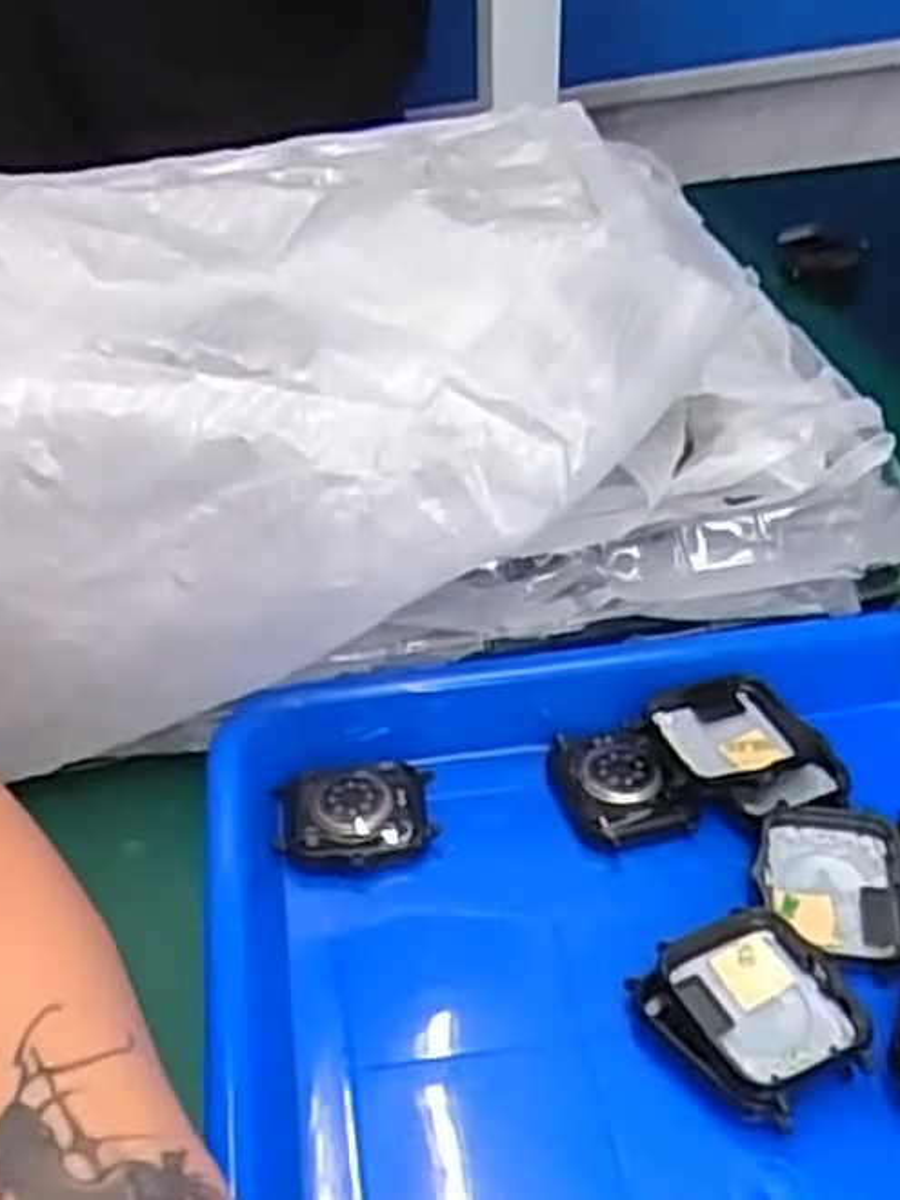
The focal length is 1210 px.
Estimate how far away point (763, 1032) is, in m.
0.290
